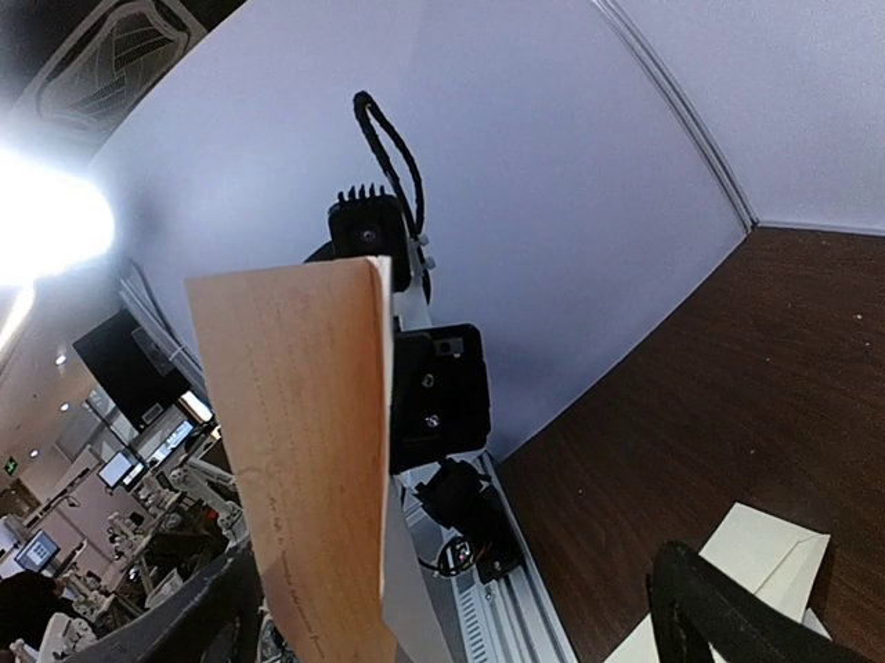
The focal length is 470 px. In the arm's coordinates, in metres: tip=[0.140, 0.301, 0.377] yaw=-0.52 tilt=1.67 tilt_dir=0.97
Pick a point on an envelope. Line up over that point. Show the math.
Envelope: pixel (766, 553)
Where the gripper would land: (456, 579)
Gap right in the picture ~ 0.094 m
Gap up in the picture ~ 0.193 m
Picture right, in the arm's axes = (cos(yaw), sin(yaw)) = (cos(-0.52), sin(-0.52)) = (0.868, -0.497)
Picture up, in the arm's axes = (-sin(yaw), cos(yaw)) = (0.497, 0.868)
Move = gap right * picture right + gap up * picture up = 0.094 * (0.868, -0.497) + 0.193 * (0.497, 0.868) = (0.178, 0.121) m
New position = tip + move = (0.140, 0.301) + (0.178, 0.121) = (0.318, 0.422) m
Distance to move = sqrt(0.178**2 + 0.121**2) = 0.215 m
Lined up to begin with (within 0.02 m)? 0.215 >= 0.02, so no
